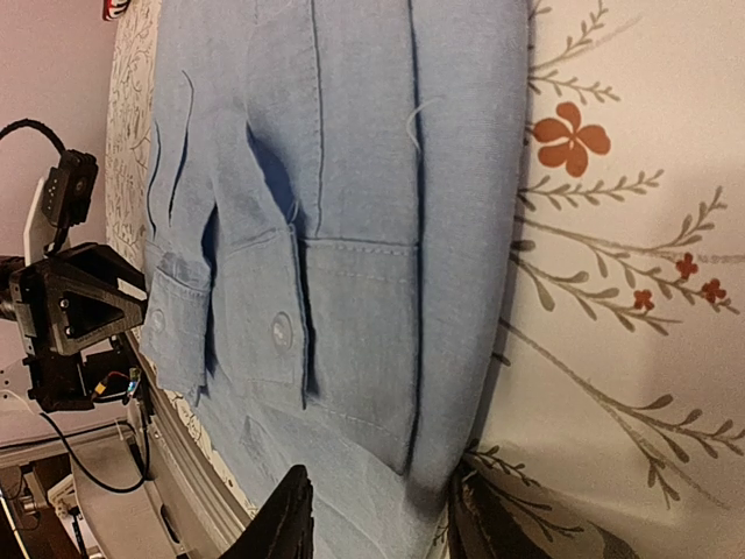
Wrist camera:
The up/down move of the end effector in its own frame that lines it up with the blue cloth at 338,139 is 7.8 cm up.
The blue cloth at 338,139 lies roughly 8.8 cm from the fingertips.
